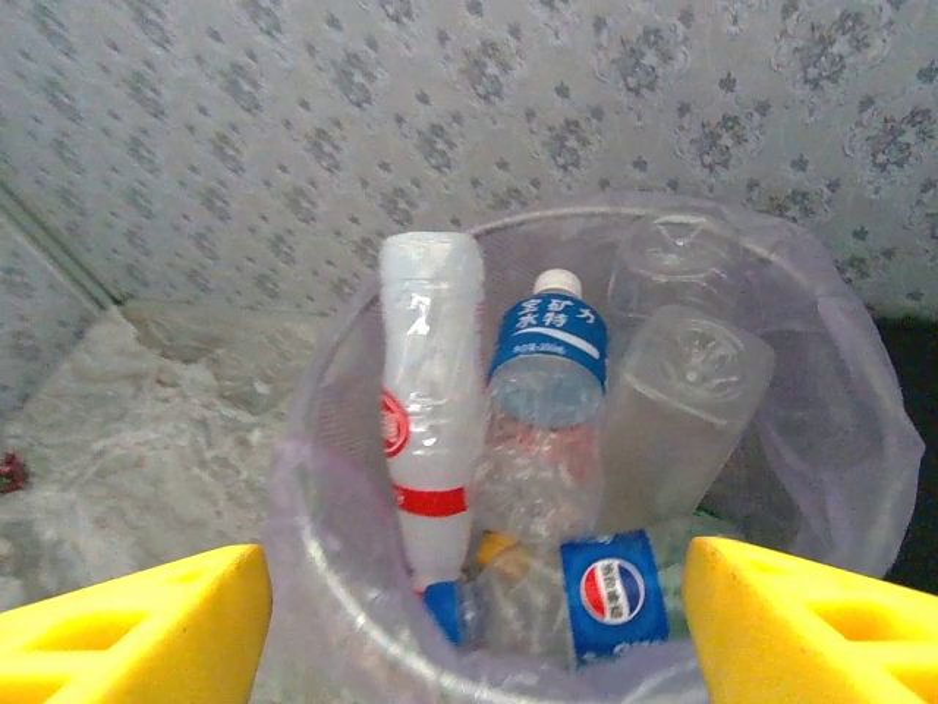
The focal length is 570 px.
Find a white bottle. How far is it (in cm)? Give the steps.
Position in the image: (428, 382)
Edges: (430, 232), (437, 579)
Apparent span = √((437 - 430)² + (579 - 232)²) = 347 px
True span ≈ 17.9 cm
Depth = focal length · true span / apparent span = 570 · 17.9 / 347 = 29.4 cm
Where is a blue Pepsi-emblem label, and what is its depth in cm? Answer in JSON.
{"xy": [614, 594], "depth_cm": 24.8}
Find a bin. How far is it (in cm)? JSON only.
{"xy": [865, 442], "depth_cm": 21.5}
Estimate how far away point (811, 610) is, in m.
0.07
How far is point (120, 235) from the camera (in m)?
0.75
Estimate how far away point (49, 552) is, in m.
0.59
